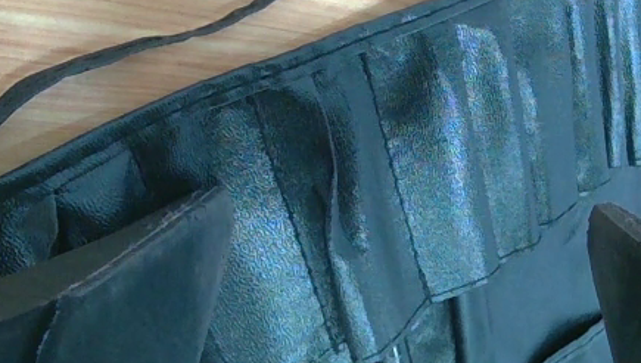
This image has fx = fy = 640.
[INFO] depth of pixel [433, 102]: 0.172 m
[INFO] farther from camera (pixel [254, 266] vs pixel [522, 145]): Pixel [522, 145]
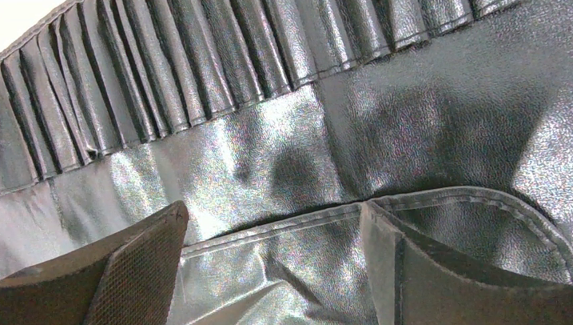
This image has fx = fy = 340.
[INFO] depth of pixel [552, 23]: 0.110 m
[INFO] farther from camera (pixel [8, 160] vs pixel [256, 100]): Pixel [8, 160]
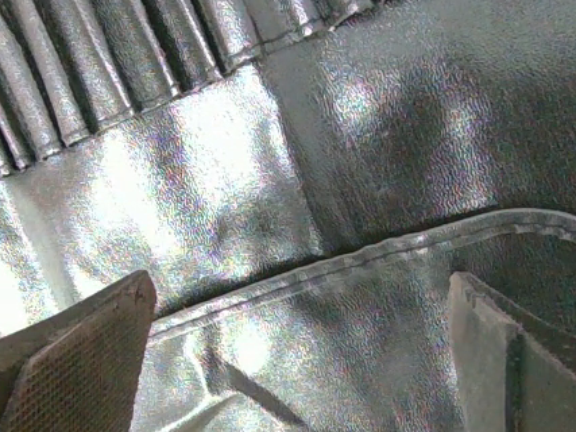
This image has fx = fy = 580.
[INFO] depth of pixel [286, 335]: 0.172 m
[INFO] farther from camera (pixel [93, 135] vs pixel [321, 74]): Pixel [93, 135]
